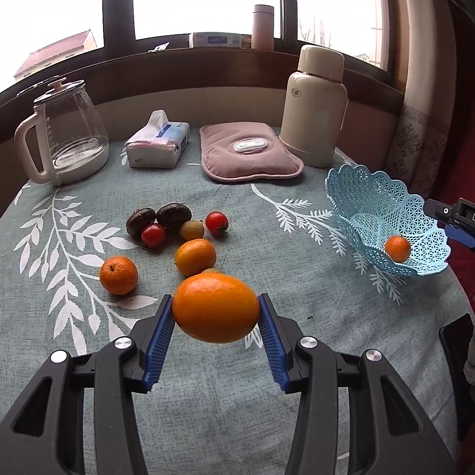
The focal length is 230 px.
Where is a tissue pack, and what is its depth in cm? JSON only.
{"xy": [158, 146], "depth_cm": 35.4}
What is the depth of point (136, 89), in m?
0.445
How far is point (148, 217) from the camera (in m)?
0.251
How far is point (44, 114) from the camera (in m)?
0.257
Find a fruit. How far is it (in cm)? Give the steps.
Position in the image: (196, 255)
Endpoints: (176, 265), (213, 247)
Size in pixels = √((213 − 176)² + (265 − 247)²) = 41 px
True size ≈ 4.0 cm
Depth = focal length × true size ÷ size in pixels = 230 × 4.0 ÷ 41 = 22.4 cm
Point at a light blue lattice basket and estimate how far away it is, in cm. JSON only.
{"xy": [374, 207], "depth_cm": 30.4}
